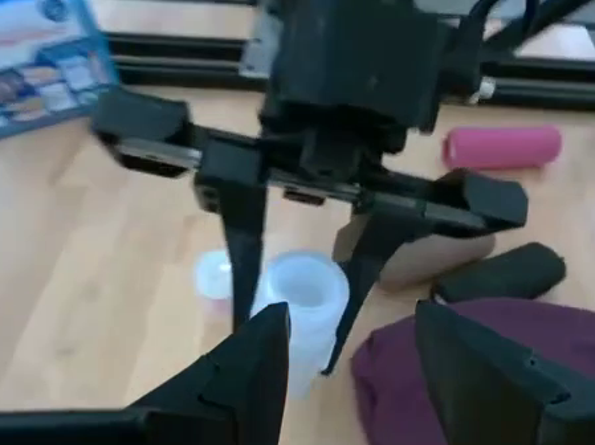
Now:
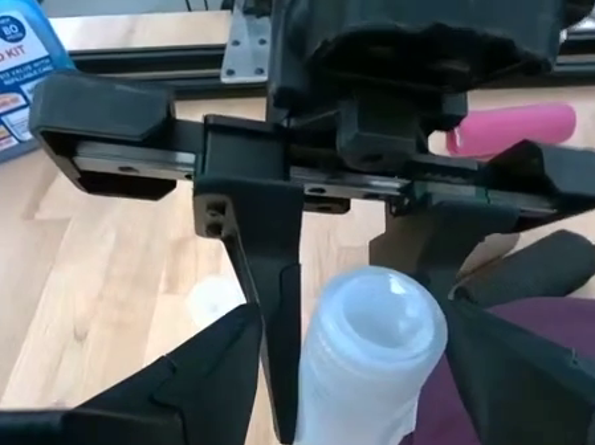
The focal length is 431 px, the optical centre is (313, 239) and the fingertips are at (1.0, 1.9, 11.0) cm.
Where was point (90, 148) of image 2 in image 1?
[128, 140]
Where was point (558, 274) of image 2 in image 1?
[526, 280]
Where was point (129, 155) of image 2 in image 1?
[154, 147]
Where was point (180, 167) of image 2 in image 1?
[190, 160]
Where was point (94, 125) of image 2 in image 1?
[133, 129]
